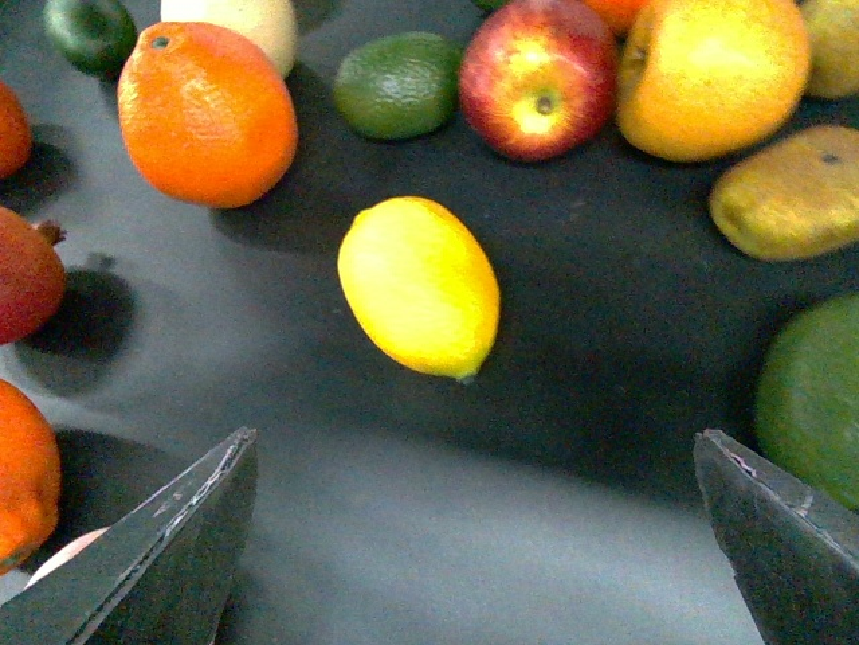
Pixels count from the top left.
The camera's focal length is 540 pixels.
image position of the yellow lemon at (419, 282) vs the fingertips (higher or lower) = Higher.
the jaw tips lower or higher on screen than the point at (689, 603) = Higher.
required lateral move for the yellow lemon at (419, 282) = Left.
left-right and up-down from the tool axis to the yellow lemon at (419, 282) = Left by 0.5in, then down by 1.0in.
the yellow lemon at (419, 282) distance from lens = 8.8in.
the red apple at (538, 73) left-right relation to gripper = Right.
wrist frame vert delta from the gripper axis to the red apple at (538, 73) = Up by 1.9in.
